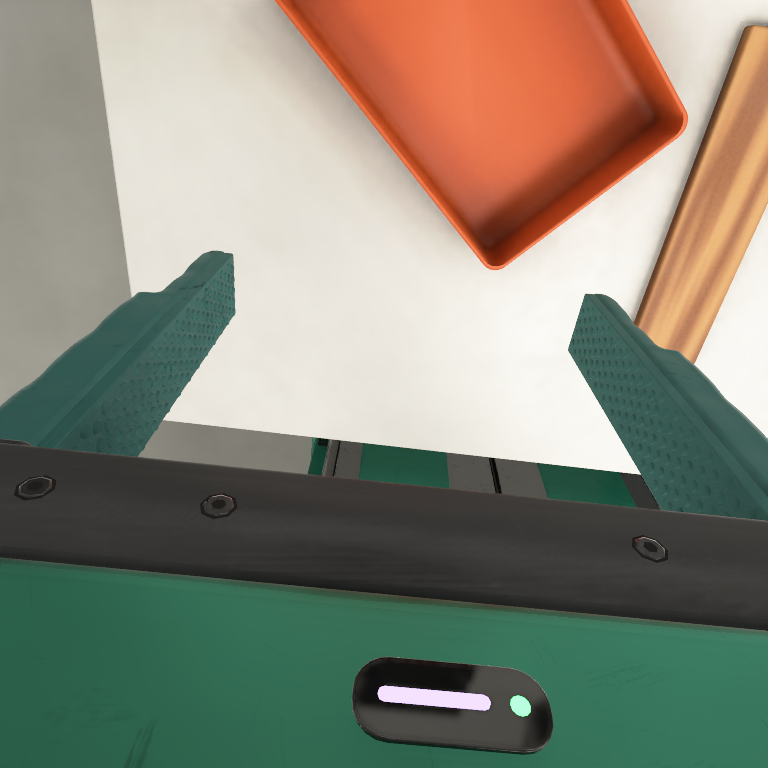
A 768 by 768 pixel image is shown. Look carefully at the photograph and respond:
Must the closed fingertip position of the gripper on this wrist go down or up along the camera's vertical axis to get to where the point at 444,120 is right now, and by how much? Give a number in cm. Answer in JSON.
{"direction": "up", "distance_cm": 14.1}

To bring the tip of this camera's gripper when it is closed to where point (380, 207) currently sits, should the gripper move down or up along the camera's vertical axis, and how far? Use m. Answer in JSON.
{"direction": "up", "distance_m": 0.095}

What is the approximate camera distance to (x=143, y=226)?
0.402 metres

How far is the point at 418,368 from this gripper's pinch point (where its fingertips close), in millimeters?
248

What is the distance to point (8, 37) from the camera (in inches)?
37.45

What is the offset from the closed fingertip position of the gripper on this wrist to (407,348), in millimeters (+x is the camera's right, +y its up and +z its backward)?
(11, -2, -238)

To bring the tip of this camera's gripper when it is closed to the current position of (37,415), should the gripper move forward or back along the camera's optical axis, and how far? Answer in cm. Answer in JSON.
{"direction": "back", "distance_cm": 10.4}

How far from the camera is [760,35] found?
31.9cm

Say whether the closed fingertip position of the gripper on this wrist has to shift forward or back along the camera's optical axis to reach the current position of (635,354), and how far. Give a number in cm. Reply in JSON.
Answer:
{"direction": "back", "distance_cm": 4.8}

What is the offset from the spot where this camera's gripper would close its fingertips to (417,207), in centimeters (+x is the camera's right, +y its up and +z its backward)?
(1.5, 9.4, -18.1)

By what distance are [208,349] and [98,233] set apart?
1.120 metres

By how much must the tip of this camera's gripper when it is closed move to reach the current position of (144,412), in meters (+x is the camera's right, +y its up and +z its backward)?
(-0.067, -0.037, 0.074)

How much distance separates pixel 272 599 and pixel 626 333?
14.7 cm

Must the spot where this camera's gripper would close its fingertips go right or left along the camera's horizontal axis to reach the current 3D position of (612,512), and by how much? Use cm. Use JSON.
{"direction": "right", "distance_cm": 2.5}

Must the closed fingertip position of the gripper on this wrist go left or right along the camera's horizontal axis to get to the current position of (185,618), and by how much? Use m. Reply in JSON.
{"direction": "left", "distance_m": 0.029}

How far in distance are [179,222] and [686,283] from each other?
0.371m

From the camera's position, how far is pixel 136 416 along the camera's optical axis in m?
0.128

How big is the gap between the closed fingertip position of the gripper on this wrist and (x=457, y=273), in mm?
216

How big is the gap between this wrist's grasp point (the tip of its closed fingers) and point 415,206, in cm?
20.4

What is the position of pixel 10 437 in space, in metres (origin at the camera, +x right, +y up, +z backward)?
(-0.065, -0.009, -0.096)
